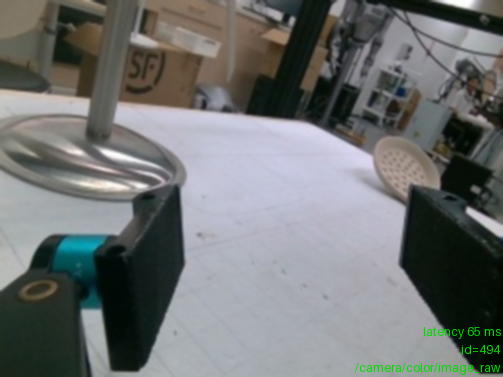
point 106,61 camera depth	0.29 m
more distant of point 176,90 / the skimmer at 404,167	point 176,90
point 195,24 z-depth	2.88 m
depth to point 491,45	4.03 m
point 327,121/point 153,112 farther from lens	point 327,121
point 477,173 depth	2.73 m
